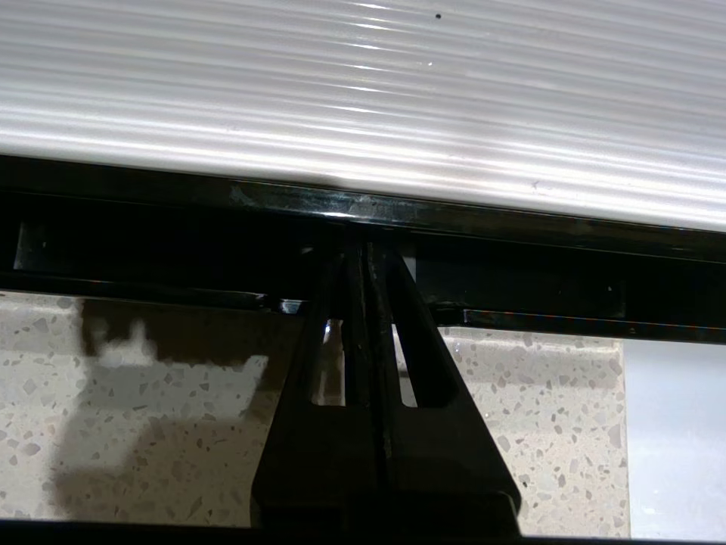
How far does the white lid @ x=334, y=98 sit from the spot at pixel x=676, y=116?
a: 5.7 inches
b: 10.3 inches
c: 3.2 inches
c
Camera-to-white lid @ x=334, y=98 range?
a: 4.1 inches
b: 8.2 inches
a
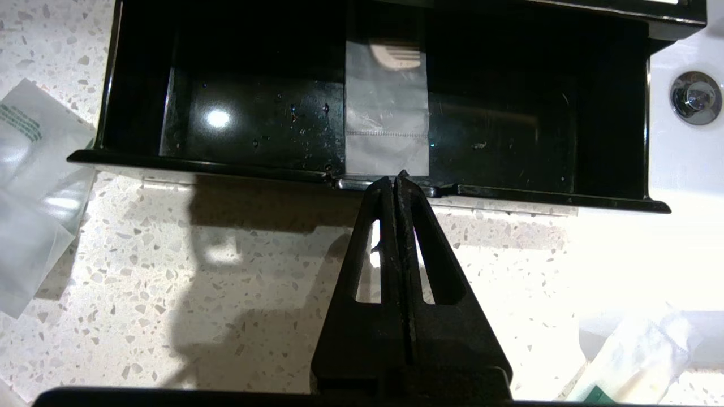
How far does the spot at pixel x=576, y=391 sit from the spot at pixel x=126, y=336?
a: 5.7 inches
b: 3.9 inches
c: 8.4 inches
c
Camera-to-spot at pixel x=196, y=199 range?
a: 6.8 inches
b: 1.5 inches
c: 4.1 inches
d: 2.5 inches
a
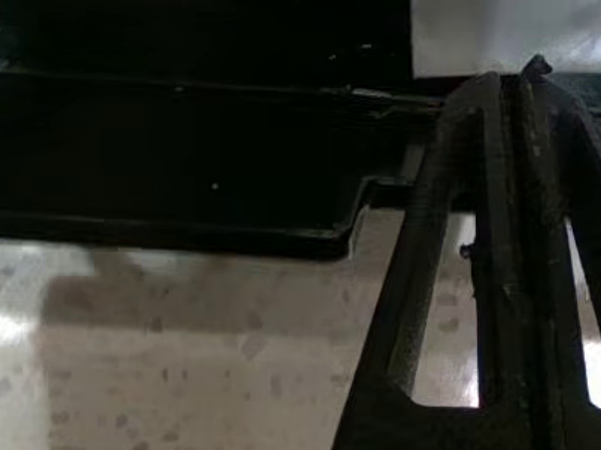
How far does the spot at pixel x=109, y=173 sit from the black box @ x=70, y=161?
0.3 inches
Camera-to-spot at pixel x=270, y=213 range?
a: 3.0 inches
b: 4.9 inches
b
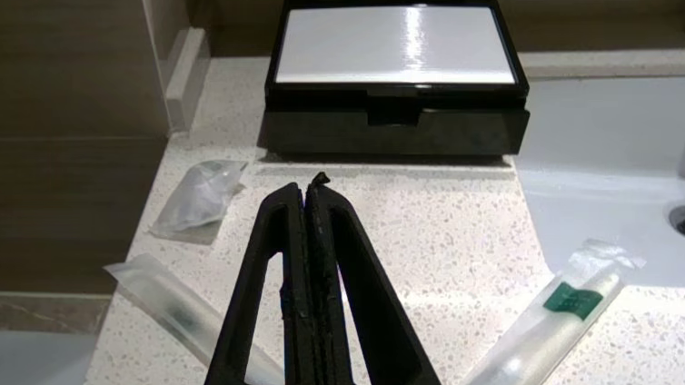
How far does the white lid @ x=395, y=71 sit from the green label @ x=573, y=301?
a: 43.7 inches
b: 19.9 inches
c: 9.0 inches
c
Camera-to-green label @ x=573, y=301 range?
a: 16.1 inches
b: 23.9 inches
a
